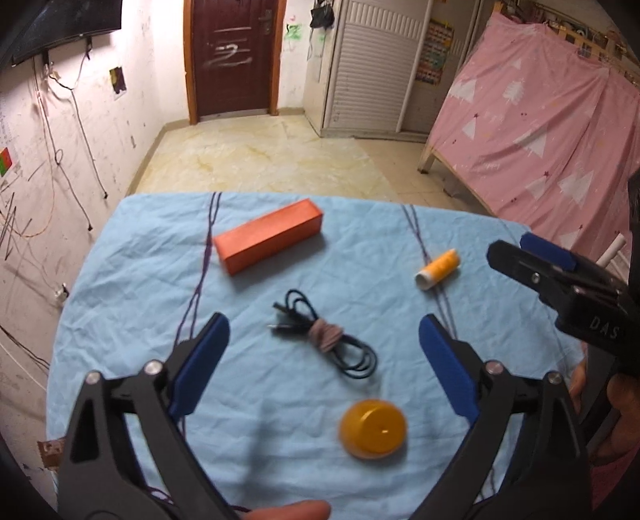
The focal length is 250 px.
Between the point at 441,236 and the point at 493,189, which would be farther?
the point at 493,189

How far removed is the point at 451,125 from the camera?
1.39 metres

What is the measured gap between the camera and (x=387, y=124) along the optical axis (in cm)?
201.1

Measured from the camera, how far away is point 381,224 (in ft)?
0.80

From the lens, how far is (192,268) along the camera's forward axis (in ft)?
0.59

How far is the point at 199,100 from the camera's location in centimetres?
185.2

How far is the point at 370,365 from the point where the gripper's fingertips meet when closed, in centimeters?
4.9

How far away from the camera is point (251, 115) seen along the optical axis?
2.17 meters

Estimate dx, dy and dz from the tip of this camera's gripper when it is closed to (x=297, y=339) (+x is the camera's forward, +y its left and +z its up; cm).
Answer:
(3.1, 1.7, -2.5)

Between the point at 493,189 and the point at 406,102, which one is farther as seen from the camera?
the point at 406,102

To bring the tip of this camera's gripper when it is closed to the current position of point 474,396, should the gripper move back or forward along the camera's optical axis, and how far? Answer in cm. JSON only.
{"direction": "back", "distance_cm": 7.2}

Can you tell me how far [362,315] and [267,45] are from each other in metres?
2.50

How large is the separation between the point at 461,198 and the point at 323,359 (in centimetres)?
190.8

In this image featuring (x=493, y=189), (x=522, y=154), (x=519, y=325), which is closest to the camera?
(x=519, y=325)

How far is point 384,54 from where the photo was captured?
144.1cm

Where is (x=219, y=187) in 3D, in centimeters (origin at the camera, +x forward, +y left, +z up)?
(141.1, 65.2, 41.3)

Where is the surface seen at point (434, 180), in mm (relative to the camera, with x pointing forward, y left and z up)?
(1790, -892, 587)

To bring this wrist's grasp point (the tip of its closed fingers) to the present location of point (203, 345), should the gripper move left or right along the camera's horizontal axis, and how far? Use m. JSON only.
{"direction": "left", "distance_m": 0.047}

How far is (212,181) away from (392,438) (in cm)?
164.6

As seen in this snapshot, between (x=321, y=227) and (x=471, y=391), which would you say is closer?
(x=471, y=391)

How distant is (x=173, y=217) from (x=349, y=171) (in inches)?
62.93

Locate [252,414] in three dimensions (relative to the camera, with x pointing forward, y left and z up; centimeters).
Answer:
(12.4, 4.4, -9.9)

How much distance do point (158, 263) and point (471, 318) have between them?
27.9 cm

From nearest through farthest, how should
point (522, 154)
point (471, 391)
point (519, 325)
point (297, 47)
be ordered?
point (471, 391) → point (519, 325) → point (522, 154) → point (297, 47)

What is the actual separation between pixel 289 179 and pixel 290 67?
1.35m

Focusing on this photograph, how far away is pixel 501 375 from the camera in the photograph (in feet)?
0.20

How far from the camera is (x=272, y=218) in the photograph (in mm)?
195
